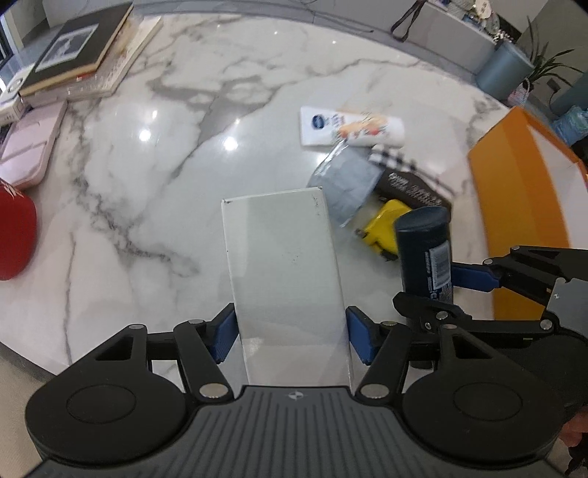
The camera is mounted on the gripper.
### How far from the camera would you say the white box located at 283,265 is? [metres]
0.140

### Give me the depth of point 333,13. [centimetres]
113.6

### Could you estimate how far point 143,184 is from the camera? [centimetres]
23.0

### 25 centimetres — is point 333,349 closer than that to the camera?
yes

